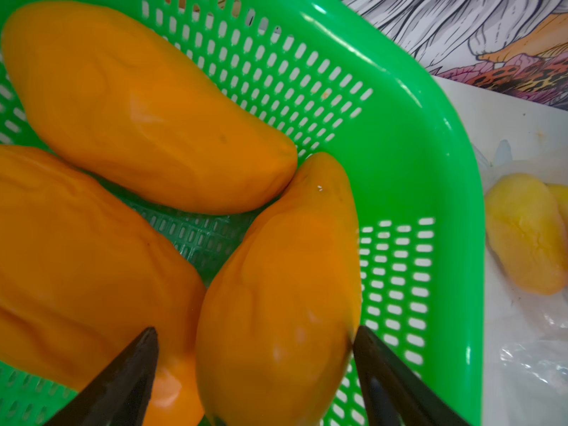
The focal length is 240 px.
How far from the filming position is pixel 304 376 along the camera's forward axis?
0.083m

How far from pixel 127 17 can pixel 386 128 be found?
148 millimetres

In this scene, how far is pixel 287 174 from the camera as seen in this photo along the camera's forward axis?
0.489 feet

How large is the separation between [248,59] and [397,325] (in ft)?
0.538

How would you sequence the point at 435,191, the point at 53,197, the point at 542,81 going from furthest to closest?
the point at 542,81
the point at 435,191
the point at 53,197

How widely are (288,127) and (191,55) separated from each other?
74mm

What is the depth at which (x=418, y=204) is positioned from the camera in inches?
5.89

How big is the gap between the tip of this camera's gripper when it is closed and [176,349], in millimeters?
37

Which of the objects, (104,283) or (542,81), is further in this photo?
(542,81)

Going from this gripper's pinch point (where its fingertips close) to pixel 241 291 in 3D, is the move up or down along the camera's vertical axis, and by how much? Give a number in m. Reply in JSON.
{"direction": "up", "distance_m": 0.019}

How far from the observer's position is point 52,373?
0.272 ft

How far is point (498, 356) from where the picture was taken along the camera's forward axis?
29.2 centimetres

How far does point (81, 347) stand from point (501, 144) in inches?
19.01

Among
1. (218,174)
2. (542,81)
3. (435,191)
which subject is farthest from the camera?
(542,81)

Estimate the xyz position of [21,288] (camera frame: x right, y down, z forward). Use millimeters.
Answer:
(-94, 26, 77)

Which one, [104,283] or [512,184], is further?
[512,184]

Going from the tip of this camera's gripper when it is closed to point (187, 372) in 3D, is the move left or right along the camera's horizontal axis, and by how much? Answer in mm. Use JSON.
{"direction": "left", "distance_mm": 32}

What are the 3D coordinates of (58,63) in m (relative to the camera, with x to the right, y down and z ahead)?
(-0.094, -0.058, 0.088)

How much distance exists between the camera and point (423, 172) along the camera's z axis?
0.148 m

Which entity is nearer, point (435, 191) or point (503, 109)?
point (435, 191)

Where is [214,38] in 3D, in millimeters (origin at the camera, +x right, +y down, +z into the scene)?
(-39, -90, 126)

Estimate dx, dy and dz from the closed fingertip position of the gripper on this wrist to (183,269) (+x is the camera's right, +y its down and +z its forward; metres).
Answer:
(-0.039, -0.022, 0.017)

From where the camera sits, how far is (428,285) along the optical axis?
13.5 cm

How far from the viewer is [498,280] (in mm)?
314

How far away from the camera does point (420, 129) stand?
0.144 metres

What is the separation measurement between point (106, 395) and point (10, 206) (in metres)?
0.076
